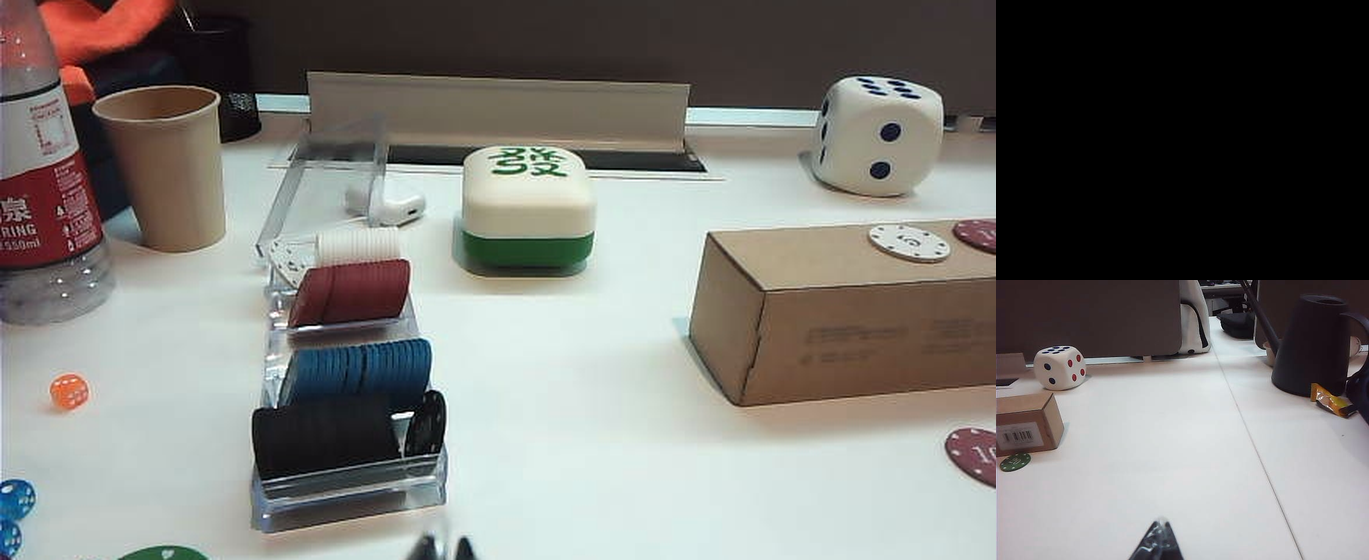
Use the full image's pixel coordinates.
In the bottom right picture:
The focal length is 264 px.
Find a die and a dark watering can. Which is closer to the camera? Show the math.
Die: at (1059, 367), depth ~ 56.2 cm
Dark watering can: at (1313, 343), depth ~ 47.6 cm
Compare the depths: 47.6 < 56.2
Answer: dark watering can
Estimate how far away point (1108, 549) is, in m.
0.25
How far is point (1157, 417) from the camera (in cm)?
46.6
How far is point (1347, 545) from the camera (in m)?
0.24
